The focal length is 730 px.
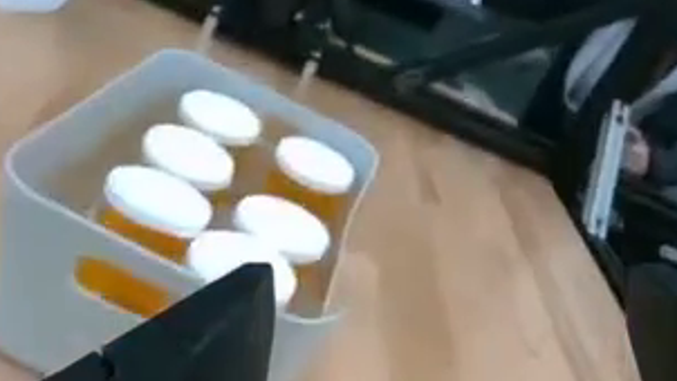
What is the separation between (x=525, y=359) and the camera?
477mm

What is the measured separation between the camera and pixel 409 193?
609 millimetres

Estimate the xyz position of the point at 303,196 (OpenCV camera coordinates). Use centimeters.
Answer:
(-1.8, 0.3, 38.6)

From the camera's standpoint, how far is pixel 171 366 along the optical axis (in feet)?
0.238

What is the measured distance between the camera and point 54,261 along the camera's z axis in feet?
0.858

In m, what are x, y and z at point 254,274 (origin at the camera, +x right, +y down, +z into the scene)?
(-0.011, 0.012, 0.101)

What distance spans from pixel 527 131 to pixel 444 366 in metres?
0.470

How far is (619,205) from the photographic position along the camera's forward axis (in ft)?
2.668

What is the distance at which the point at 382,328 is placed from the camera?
0.434m

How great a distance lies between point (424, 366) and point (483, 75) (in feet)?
1.682

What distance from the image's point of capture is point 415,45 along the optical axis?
111.7 cm

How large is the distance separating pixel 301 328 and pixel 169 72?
0.195m

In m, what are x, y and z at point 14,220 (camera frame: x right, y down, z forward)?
(-0.114, 0.011, 0.259)

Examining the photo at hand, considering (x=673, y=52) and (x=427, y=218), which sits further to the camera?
(x=673, y=52)

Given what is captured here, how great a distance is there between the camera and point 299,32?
725 mm

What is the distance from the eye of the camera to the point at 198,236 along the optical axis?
308 millimetres

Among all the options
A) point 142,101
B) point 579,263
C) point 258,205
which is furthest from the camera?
point 579,263

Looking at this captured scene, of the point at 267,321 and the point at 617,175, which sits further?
the point at 617,175

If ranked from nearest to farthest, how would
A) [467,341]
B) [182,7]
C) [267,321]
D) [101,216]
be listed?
[267,321], [101,216], [467,341], [182,7]

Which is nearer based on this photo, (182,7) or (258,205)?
(258,205)

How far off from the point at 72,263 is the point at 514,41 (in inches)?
23.35

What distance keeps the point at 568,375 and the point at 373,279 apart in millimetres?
147

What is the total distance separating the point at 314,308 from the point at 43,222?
0.119 metres
